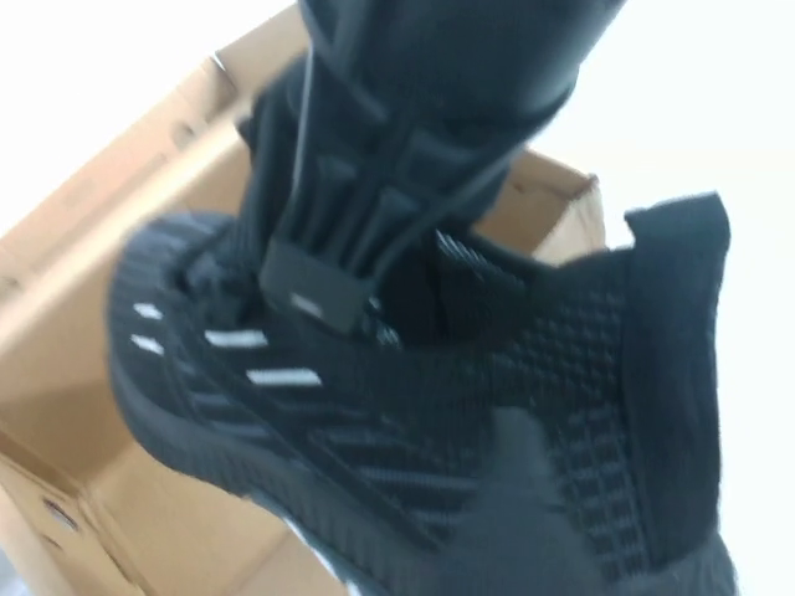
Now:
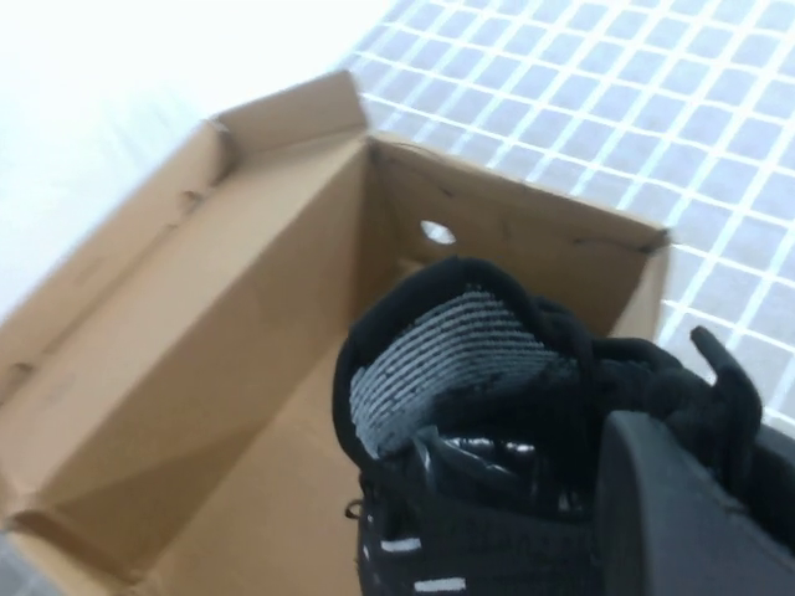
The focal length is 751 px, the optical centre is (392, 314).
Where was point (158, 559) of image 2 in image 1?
[96, 472]
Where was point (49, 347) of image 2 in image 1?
[36, 265]
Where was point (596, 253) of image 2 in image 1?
[539, 201]
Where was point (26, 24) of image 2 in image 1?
out of view
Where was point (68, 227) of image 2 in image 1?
[62, 151]
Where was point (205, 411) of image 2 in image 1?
hidden
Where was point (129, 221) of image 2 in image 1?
[123, 150]
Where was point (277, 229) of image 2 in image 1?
[224, 156]
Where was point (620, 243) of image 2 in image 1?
[557, 190]
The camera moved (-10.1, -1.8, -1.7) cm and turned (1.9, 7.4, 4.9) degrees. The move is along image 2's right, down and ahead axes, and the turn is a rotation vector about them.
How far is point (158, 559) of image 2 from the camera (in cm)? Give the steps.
Same point in image 1: (96, 472)
Lens distortion: small
Corrected for the turn = (96, 472) rotated by (-1.9, -7.4, -4.9) degrees = (-9, 540)
Parallax in x = -9 - 158 = -167 px
Pixels from centre = -9 - 392 = -401 px
Depth = (focal length × move right - pixels from centre × move ahead) / parallax = (751 × (-10.1) - (-401) × (-1.7)) / (-167) = (-7585.1 - 681.7) / (-167) = -8266.8 / (-167) = 49.5 cm
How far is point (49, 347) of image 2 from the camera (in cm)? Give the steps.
Same point in image 1: (36, 265)
Lens distortion: small
Corrected for the turn = (36, 265) rotated by (-1.9, -7.4, -4.9) degrees = (-93, 324)
Parallax in x = -93 - 49 = -142 px
Pixels from centre = -93 - 392 = -485 px
Depth = (focal length × move right - pixels from centre × move ahead) / parallax = (751 × (-10.1) - (-485) × (-1.7)) / (-142) = (-7585.1 - 824.5) / (-142) = -8409.6 / (-142) = 59.2 cm
